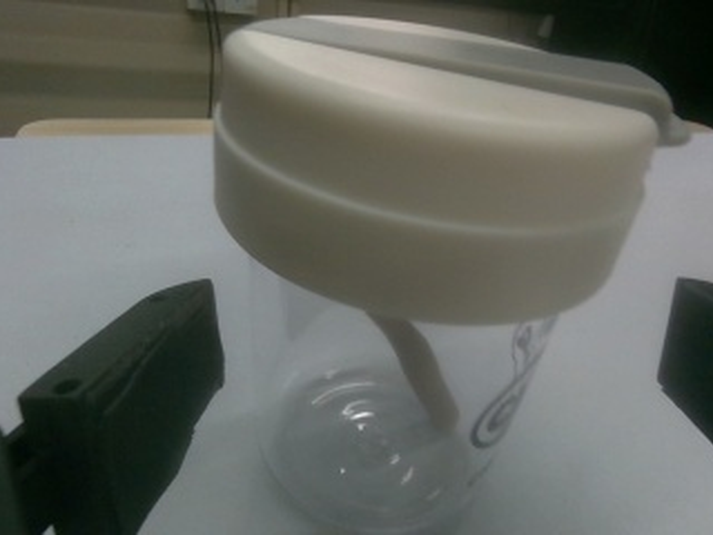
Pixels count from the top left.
depth order point 607,384 vs point 174,146 - farther = point 174,146
estimated depth of point 502,467 = 15.5 cm
point 105,139 distance to camera = 32.9 cm
direct distance point 81,67–point 105,139 = 108.8 cm
distance camera to point 81,67 = 121.2 cm
depth of point 181,101 = 134.7 cm
point 38,72 observed depth = 118.6 cm
